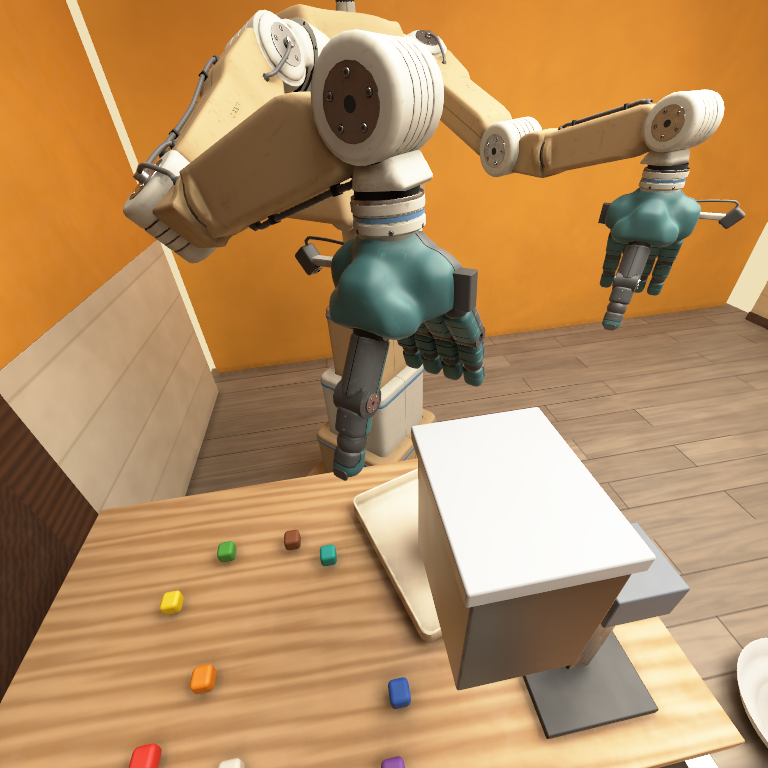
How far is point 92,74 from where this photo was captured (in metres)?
1.485

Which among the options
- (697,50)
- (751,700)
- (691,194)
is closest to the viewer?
(751,700)

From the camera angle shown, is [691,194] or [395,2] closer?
[395,2]

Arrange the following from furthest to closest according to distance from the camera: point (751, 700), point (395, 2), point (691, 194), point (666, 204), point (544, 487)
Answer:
point (691, 194) → point (395, 2) → point (751, 700) → point (666, 204) → point (544, 487)

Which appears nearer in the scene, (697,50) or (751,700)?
(751,700)

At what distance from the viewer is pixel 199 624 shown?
0.563 metres

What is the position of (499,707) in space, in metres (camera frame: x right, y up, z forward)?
(0.142, -0.399, 0.467)

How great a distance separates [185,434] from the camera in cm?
185.8

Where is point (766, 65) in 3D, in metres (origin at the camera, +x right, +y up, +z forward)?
(2.095, 1.745, 2.077)

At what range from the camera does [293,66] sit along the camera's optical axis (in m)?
0.609

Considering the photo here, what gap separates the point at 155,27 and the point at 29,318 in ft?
4.837

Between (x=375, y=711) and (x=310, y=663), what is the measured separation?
104 mm

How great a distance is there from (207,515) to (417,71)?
0.745 m

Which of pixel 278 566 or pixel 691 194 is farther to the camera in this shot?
pixel 691 194

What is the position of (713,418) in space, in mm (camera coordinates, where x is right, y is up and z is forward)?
(1724, -181, 1984)

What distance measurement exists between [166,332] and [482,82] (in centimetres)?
199.8

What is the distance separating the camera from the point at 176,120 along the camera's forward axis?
1.803 metres

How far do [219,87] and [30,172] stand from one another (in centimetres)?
100.1

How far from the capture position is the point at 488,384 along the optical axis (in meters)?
2.331

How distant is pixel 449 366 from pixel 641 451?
1.831m

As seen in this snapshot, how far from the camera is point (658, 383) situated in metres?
2.246

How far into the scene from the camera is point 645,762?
1.384 feet

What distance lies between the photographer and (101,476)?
1.208 m
